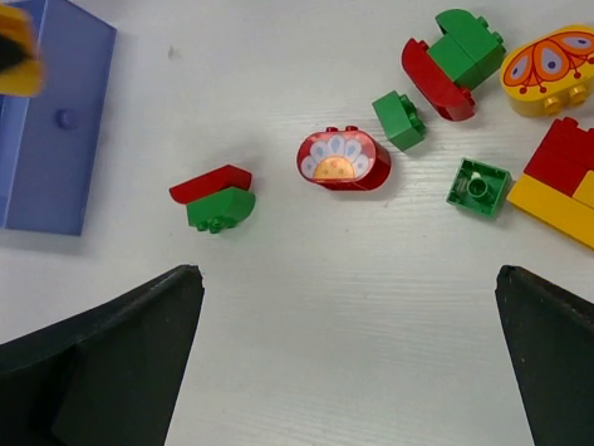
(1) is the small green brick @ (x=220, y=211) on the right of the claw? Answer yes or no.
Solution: no
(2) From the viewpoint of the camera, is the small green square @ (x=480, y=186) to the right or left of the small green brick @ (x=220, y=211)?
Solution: right
